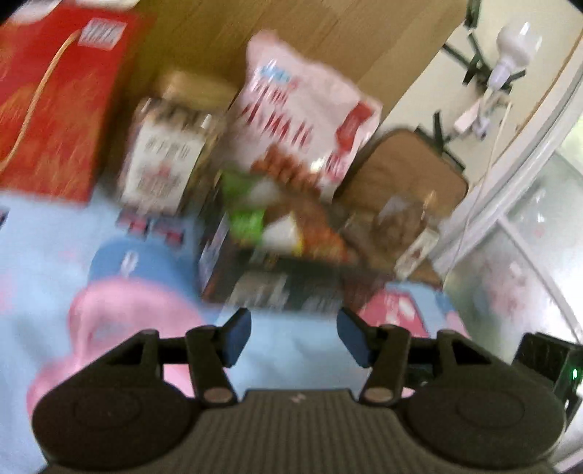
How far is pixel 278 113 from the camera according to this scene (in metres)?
0.283

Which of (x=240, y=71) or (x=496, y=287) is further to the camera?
(x=496, y=287)

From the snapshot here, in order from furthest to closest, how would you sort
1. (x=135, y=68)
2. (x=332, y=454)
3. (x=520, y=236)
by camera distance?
(x=520, y=236), (x=135, y=68), (x=332, y=454)

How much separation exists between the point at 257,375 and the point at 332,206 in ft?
0.757

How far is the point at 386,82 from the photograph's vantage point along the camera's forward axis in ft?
1.135

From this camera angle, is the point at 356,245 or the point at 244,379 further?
the point at 356,245

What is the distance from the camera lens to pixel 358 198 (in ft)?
1.618

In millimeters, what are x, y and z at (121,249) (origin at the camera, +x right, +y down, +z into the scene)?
(-162, -1, 210)

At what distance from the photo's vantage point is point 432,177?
1.666ft

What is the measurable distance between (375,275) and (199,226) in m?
0.191

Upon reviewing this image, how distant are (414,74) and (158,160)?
1.306 ft

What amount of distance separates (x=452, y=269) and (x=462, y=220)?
5.54 inches

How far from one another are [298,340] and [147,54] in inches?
14.23

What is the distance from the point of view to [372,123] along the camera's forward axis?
381 millimetres

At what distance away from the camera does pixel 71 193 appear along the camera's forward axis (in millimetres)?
193

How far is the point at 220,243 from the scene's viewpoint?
0.202 m

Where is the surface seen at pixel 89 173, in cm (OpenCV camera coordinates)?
(-19.6, -7.2, 19.2)

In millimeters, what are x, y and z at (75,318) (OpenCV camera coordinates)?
(-161, 50, 141)

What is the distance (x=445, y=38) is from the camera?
0.295 metres

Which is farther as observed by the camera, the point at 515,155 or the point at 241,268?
the point at 515,155

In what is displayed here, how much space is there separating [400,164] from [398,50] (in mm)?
215

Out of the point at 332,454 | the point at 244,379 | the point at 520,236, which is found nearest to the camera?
the point at 332,454

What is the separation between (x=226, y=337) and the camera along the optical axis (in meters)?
0.097
